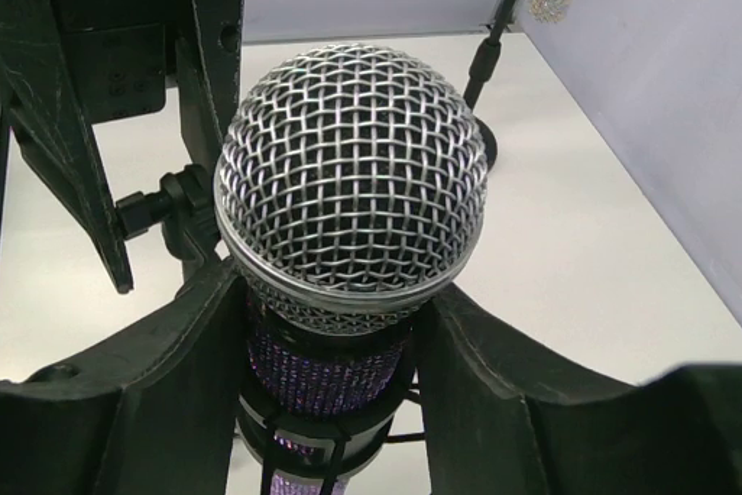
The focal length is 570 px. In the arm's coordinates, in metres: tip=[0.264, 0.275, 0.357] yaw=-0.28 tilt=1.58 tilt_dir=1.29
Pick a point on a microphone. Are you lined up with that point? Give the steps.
Microphone: at (349, 184)
Where the gripper would land if it went straight down: (330, 274)
Gap right in the image ~ -0.004 m
Gap up in the image ~ -0.018 m, after correcting for the viewing angle (in raw pixels, the point is above the landing spot)
Image right, in the arm's axes = (cos(yaw), sin(yaw)) = (cos(-0.28), sin(-0.28)) = (0.961, -0.276)
Image up, in the arm's axes = (-sin(yaw), cos(yaw)) = (0.276, 0.961)
Move = gap right * image right + gap up * image up = -0.004 * (0.961, -0.276) + (-0.018) * (0.276, 0.961) = (-0.009, -0.016) m
New position = tip + move = (0.264, 0.275) + (-0.009, -0.016) = (0.255, 0.259) m
Length of the move = sqrt((-0.009)**2 + (-0.016)**2) = 0.018 m
Lined up (within 0.02 m)? 0.018 < 0.02, so yes
